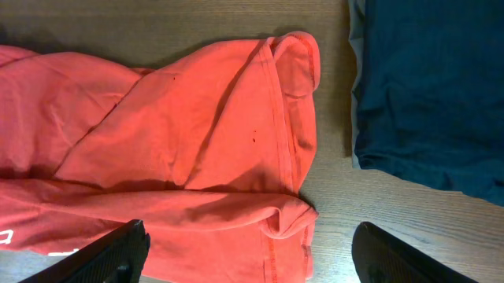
How far must I push the gripper forward so the fingertips line up with the cloth @ (174, 146)?
=> 22.4 cm.
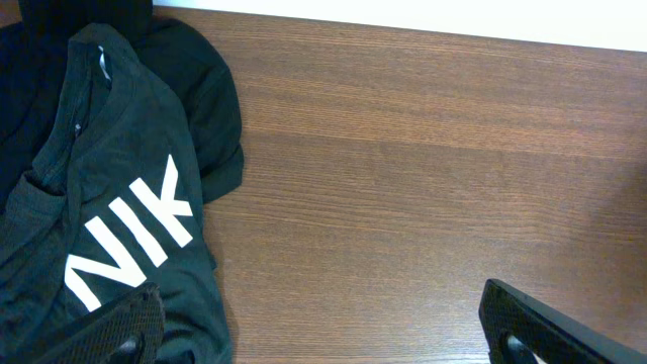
How far must I push the gripper forward so the fingertips line up with the T-shirt @ (102, 218)?
=> 21.4 cm.
